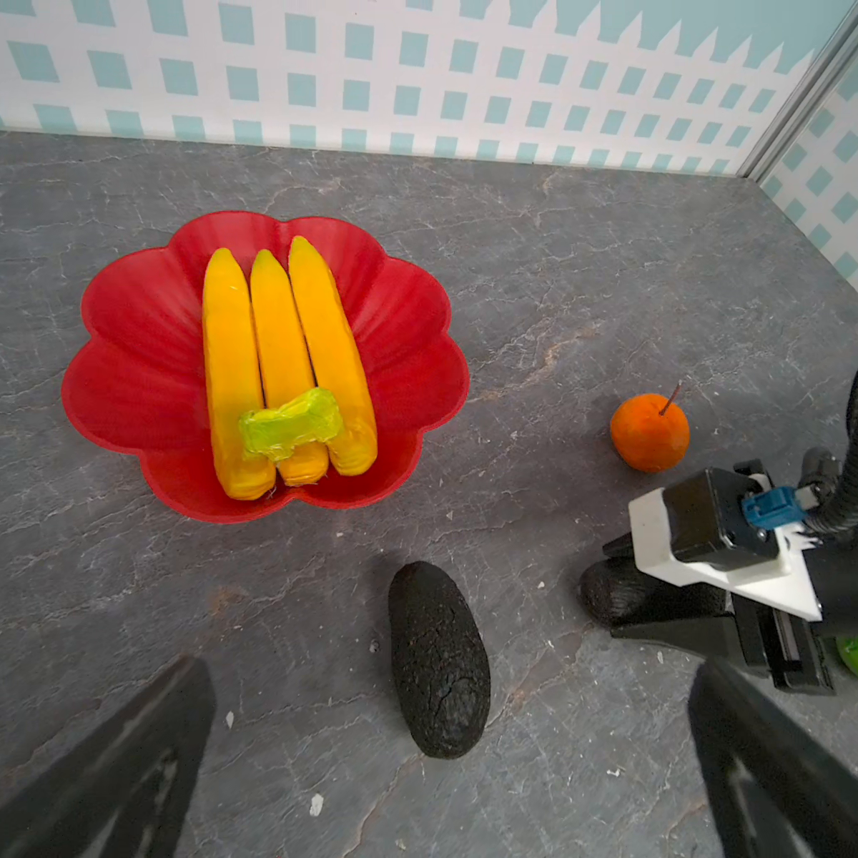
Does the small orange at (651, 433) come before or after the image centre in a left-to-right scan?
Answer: after
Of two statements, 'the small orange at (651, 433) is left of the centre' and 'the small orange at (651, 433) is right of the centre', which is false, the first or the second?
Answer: the first
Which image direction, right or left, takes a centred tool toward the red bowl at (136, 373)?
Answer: left
